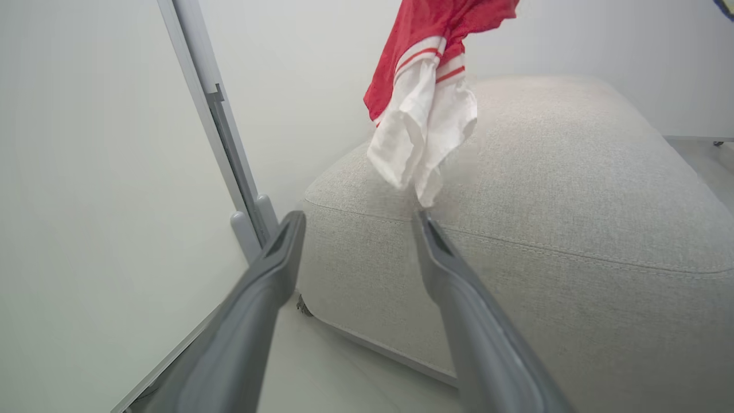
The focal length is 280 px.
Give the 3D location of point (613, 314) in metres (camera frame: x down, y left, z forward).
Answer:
(0.104, -0.219, 0.240)

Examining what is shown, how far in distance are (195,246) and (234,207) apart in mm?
115

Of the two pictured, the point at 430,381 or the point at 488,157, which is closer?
the point at 488,157

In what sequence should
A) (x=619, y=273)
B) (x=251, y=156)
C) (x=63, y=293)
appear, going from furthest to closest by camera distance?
1. (x=251, y=156)
2. (x=63, y=293)
3. (x=619, y=273)

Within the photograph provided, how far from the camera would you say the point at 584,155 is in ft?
1.16

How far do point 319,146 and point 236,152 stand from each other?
0.999 feet

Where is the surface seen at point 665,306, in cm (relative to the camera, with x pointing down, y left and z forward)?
(9.2, -25.1, 22.2)

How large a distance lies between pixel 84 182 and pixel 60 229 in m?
0.07

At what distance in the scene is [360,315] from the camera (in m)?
0.42

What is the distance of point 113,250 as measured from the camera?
422mm

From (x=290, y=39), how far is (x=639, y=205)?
76.2 cm

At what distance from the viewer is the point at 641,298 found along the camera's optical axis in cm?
23.0

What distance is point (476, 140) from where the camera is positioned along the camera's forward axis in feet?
1.46

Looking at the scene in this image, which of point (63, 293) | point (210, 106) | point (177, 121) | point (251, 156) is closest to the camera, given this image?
point (63, 293)

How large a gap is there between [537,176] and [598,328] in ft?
0.55

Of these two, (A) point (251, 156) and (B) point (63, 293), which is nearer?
(B) point (63, 293)

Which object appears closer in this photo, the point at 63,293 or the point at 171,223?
the point at 63,293

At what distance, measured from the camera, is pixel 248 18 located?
59.2cm

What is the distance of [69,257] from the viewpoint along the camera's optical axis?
37.3cm

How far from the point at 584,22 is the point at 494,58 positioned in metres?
0.31

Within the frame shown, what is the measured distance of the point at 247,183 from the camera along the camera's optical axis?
646 millimetres

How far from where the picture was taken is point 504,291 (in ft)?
0.93

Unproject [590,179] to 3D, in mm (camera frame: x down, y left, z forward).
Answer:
(-20, -253, 312)
